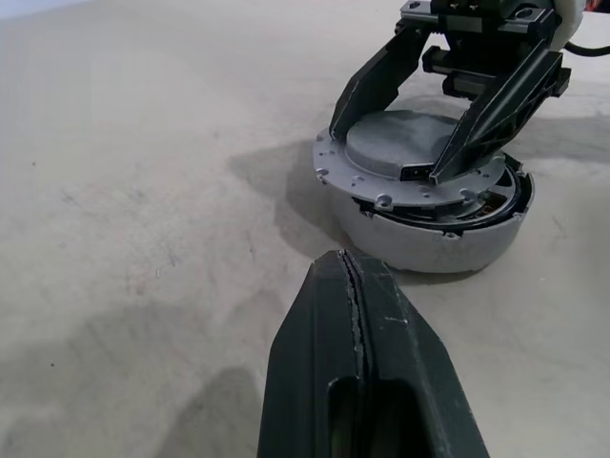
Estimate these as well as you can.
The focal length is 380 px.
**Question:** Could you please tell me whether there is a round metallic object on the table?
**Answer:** Yes, there is a round grey metallic object on the table.

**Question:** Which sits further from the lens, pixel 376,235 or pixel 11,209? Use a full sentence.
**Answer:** In terms of distance to the camera, between pixel 11,209 and pixel 376,235 the larger belongs to pixel 11,209.

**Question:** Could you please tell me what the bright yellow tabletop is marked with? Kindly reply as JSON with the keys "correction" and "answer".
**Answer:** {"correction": "The tabletop is not bright yellow; it is a pale off-white or light grey.", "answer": "It has some faint dark scuffs and specks."}

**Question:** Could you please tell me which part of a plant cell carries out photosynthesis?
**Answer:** The chloroplast

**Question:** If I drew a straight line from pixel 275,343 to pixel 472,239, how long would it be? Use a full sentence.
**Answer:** Measured in 3D, the distance from pixel 275,343 to pixel 472,239 is 11 cm.

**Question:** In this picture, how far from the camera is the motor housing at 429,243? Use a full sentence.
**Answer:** The distance from the camera to the motor housing at 429,243 comes out to 15 cm.

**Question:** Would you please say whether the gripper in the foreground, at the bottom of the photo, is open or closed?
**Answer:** The gripper in the foreground is closed, with its fingers pressed together.

